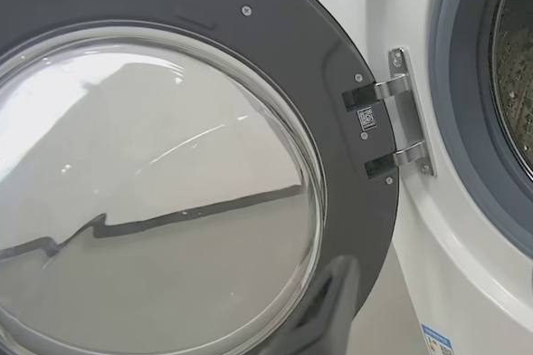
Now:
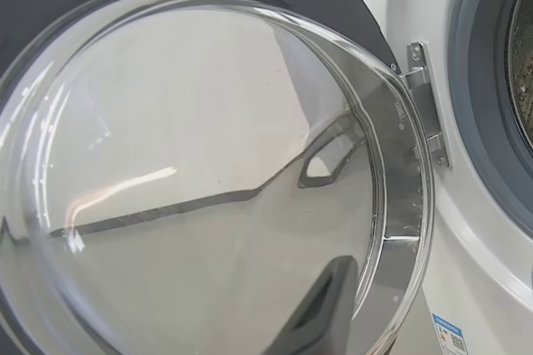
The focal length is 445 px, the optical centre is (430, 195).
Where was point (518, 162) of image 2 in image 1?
[503, 170]
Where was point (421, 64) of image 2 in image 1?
[402, 71]
